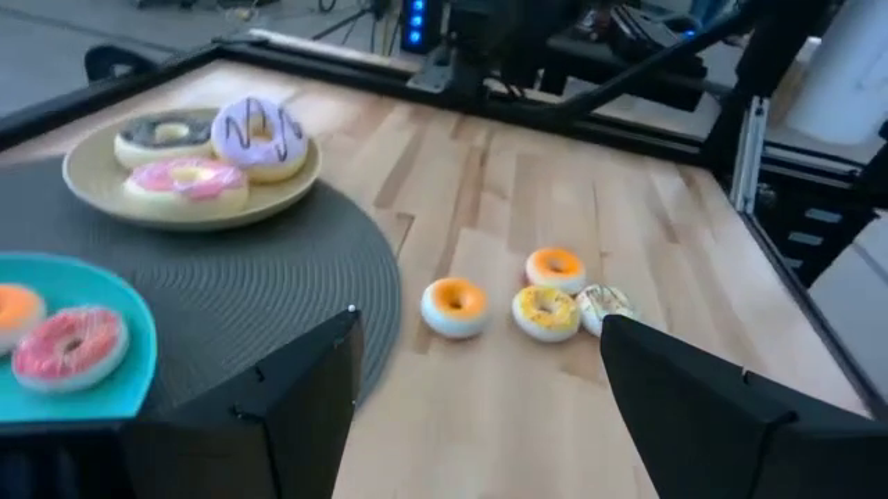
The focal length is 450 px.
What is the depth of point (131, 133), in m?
0.386
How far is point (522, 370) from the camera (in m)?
0.297
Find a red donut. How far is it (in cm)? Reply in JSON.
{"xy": [70, 354], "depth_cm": 22.4}
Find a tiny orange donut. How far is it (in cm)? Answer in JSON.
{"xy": [557, 269], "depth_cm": 36.3}
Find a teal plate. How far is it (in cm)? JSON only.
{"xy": [72, 284], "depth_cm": 26.5}
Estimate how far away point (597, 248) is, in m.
0.427
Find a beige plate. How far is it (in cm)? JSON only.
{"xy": [93, 173], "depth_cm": 36.1}
